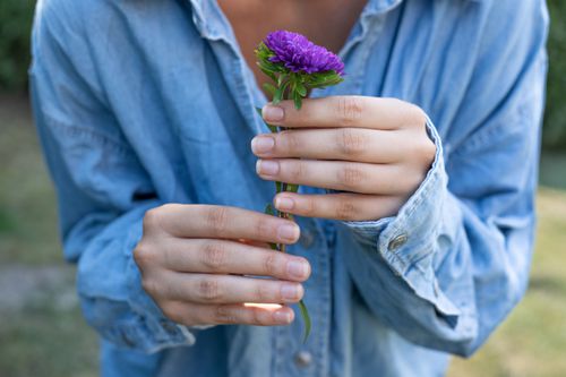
> Which is nearest the camera out of the spot at (349, 316) and the purple flower at (301, 53)?
A: the purple flower at (301, 53) B: the spot at (349, 316)
A
> Tell me the distance from the viewpoint to the green leaf at (306, 320).
A: 3.02m B: 0.71m C: 1.47m
B
> What's the depth of the spot at (389, 176) in this frame?
A: 0.47m B: 0.68m
B
> Is the spot at (312, 134) in excess of 0.5m from the lens?
A: Yes B: No
A
> how far away is the green leaf at (306, 320) from the purple flower at (301, 53)
A: 0.49m B: 0.29m C: 0.17m
C
> Find the distance between the spot at (349, 155) and the camera.
A: 0.67m B: 1.10m
A
